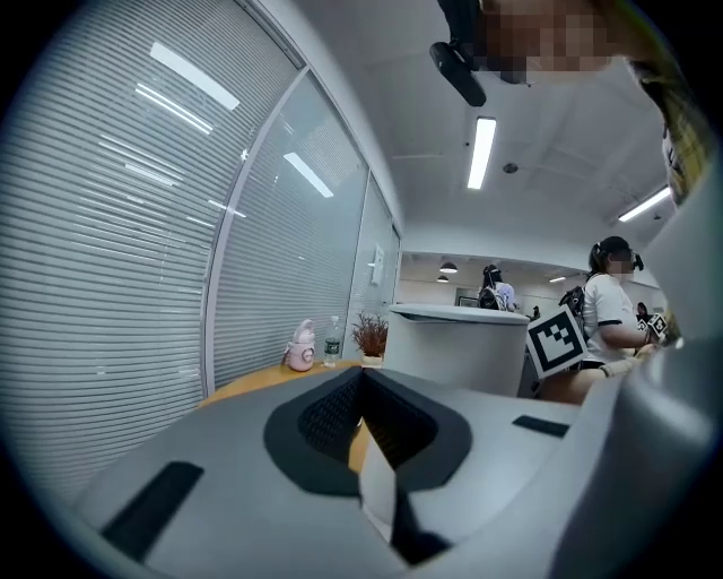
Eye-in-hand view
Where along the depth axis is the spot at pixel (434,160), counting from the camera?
8.1 ft

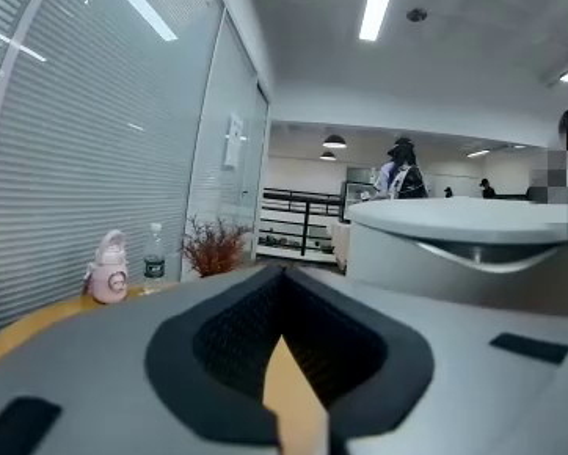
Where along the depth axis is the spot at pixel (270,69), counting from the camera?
9.0 ft

